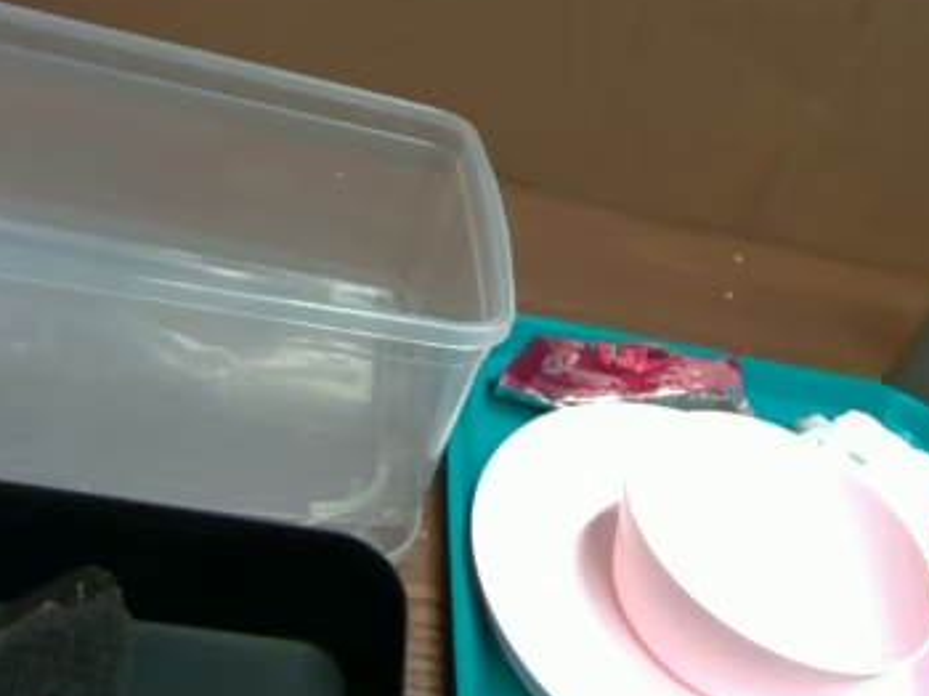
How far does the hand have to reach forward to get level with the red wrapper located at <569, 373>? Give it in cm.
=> 27.3
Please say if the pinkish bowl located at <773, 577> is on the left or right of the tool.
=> right
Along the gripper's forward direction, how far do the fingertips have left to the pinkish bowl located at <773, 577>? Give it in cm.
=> 19.3
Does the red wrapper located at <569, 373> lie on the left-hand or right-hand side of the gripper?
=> right
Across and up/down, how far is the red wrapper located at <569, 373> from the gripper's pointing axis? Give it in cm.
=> right by 1.2, down by 12.7
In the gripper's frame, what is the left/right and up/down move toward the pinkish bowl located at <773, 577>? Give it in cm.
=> right by 9.2, down by 17.5
